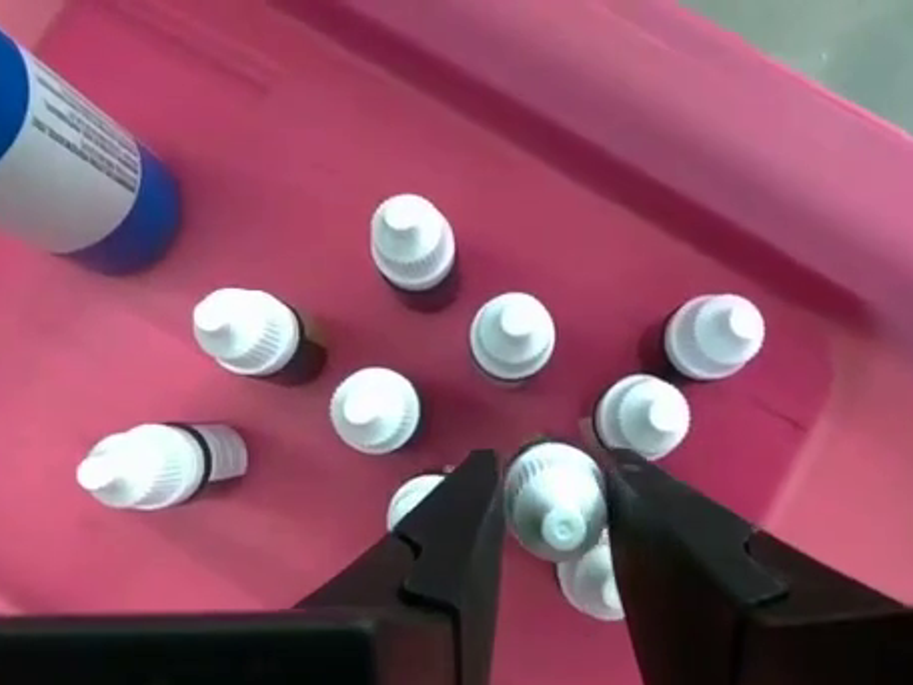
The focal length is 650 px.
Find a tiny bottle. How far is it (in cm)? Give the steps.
Position in the image: (147, 469)
Opposite edges: (162, 423), (162, 507)
Apparent size = 507 - 423 = 84 px
True size: about 1.7 cm
Distance = focal length * true size / apparent size = 650 * 1.7 / 84 = 13.2 cm
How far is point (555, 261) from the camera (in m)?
0.168
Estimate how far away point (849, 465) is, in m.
0.162
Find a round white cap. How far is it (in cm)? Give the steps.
Position in the image: (377, 399)
Opposite edges: (375, 369), (375, 453)
Apparent size = 453 - 369 = 84 px
True size: about 1.7 cm
Distance = focal length * true size / apparent size = 650 * 1.7 / 84 = 13.2 cm
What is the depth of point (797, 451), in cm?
16.4
